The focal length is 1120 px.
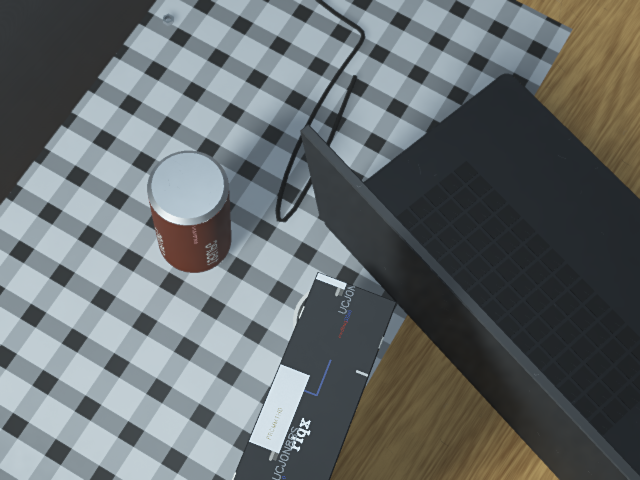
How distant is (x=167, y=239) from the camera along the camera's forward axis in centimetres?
93.9

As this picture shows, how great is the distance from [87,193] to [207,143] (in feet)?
0.395

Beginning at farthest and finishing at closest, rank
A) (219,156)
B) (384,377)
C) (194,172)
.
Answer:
1. (219,156)
2. (384,377)
3. (194,172)

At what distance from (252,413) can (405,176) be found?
26.0cm

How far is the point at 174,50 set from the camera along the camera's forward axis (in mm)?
1087

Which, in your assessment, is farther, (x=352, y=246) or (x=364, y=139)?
(x=364, y=139)

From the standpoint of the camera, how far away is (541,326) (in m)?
0.990

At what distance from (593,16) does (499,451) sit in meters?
0.456

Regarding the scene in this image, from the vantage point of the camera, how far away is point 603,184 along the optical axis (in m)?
1.046

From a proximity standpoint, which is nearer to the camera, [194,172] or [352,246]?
[194,172]

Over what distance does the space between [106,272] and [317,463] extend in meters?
0.399

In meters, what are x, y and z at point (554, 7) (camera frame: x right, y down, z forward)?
(0.236, -0.234, 1.130)

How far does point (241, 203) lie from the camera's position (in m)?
1.032

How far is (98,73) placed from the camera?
172.0cm

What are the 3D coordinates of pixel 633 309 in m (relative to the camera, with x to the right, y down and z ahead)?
(0.280, 0.062, 1.002)

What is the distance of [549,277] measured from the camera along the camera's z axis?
100.9 cm

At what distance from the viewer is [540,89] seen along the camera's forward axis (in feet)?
3.589

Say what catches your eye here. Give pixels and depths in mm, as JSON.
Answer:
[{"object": "can", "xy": [191, 210], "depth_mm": 895}]
